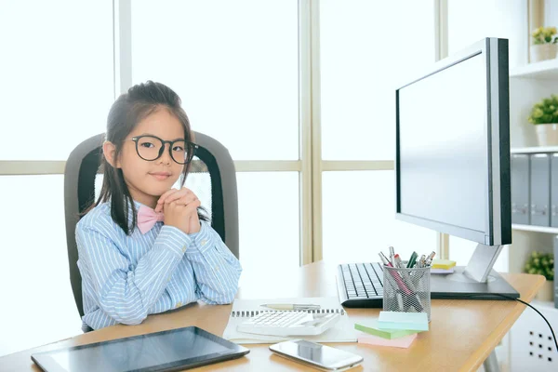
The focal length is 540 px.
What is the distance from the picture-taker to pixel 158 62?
198cm

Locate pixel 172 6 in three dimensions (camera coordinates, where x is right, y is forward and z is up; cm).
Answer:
(-40, 203, 68)

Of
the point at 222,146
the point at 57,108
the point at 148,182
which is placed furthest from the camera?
the point at 57,108

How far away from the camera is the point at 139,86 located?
3.89 feet

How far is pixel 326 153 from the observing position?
2.54 m

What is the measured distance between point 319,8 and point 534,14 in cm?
160

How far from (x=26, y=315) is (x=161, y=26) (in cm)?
110

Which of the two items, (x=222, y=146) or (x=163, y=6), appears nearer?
(x=222, y=146)

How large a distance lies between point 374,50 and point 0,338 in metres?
2.05

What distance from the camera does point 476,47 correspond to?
42.6 inches

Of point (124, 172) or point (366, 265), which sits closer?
point (124, 172)

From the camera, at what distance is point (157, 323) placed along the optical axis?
3.27 feet

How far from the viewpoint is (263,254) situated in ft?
7.80

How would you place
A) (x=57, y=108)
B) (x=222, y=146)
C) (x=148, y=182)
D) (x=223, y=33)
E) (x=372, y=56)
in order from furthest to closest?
(x=372, y=56), (x=223, y=33), (x=57, y=108), (x=222, y=146), (x=148, y=182)

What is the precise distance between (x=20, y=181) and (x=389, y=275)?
1232 millimetres

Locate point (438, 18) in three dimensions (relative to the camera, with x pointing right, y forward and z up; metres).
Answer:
(0.87, 2.94, 0.92)

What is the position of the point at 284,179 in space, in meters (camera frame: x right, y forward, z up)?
(0.02, 2.41, 0.03)

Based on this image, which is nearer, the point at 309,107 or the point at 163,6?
the point at 163,6

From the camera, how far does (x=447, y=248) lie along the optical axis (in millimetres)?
3051

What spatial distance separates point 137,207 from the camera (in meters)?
1.14

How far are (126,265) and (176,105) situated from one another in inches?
14.5

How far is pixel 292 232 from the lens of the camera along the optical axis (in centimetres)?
245

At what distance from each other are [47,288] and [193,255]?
0.85 metres
